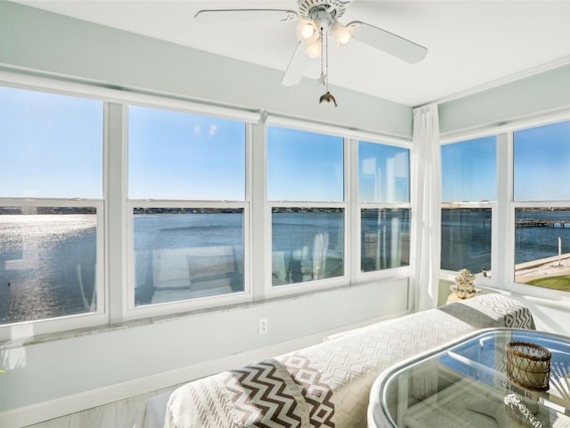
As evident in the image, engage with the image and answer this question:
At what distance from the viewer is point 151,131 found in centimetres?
225

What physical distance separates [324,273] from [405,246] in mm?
1195

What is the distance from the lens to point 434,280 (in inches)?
127

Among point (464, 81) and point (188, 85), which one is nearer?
point (188, 85)

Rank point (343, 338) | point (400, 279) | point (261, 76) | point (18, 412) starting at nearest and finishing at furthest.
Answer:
point (343, 338), point (18, 412), point (261, 76), point (400, 279)

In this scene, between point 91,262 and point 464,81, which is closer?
point 91,262

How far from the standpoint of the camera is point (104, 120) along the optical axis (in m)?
2.07

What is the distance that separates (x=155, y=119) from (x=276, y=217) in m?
1.25

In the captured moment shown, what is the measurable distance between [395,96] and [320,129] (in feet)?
3.23

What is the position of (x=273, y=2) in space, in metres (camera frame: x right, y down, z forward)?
(-0.06, -1.18, 1.71)

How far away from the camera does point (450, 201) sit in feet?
11.3

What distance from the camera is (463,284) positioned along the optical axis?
9.20 feet

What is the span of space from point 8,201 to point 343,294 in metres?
2.66

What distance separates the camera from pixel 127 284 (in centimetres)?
213

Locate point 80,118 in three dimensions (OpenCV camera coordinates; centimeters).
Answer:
(-135, -63, 202)

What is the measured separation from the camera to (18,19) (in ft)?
5.86

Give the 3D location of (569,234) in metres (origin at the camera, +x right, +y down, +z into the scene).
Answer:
(2.41, 0.17, 2.59)

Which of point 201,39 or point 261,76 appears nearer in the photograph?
point 201,39

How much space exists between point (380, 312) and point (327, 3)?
9.47 feet

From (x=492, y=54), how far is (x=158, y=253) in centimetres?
291

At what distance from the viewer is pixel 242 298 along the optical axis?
2.56m

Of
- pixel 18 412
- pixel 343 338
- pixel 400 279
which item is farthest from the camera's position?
pixel 400 279

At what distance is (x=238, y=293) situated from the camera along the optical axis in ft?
8.36
